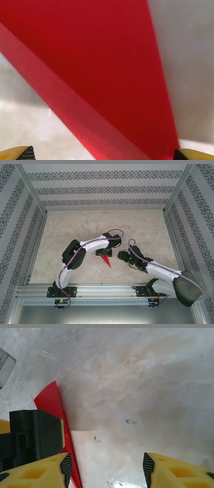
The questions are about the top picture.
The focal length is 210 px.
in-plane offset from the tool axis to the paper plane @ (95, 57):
0.4 cm left, 3.8 cm up.
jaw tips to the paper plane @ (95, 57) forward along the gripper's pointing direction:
2.4 cm.
